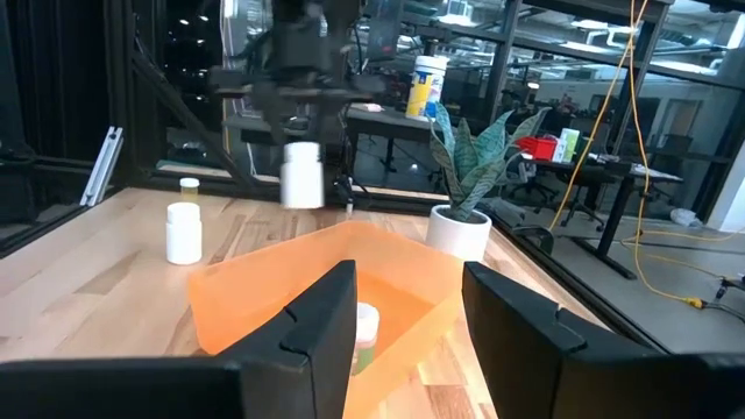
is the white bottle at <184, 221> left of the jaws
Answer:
yes
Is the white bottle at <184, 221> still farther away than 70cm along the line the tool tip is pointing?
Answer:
no
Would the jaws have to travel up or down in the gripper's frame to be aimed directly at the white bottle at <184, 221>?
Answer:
down
